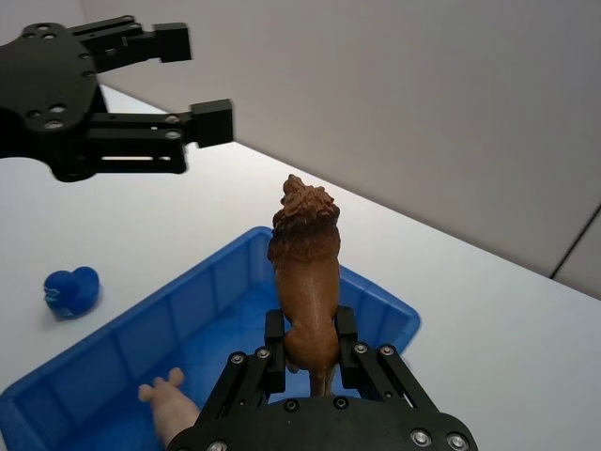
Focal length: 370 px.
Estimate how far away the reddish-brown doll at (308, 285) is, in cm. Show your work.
True span ~ 2.8 cm
Edges: (276, 285), (338, 286)
Apparent span = sqrt((338 - 276)**2 + (286 - 285)**2) = 62 px
Distance from the camera = focal length * true span / apparent span = 370 * 2.8 / 62 = 16.7 cm
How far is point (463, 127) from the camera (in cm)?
42.6
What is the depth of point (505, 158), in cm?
41.4
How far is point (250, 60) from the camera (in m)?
0.567
